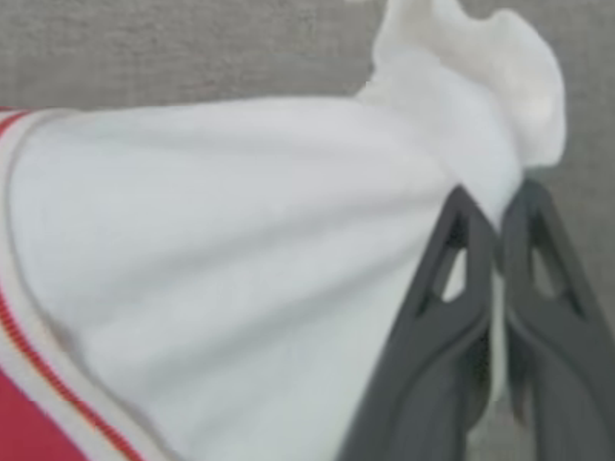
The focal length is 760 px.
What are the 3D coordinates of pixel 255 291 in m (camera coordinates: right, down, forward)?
(-0.009, 0.011, 0.148)

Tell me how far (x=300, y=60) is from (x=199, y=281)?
0.083 metres

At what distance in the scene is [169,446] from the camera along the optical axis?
0.177 meters

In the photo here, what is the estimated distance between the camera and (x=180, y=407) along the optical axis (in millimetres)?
169

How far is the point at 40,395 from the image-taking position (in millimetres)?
183

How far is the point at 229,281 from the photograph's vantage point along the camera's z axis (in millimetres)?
149

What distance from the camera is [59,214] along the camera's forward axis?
0.535 feet

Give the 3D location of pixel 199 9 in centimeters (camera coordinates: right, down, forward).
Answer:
(-3.1, -6.4, 22.3)

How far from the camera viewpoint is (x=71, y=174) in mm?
163

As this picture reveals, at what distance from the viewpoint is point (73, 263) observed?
16.3 cm

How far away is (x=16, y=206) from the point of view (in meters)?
0.169

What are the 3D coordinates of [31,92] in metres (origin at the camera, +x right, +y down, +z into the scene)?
(-0.078, -0.041, 0.236)

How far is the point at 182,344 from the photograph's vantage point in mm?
159
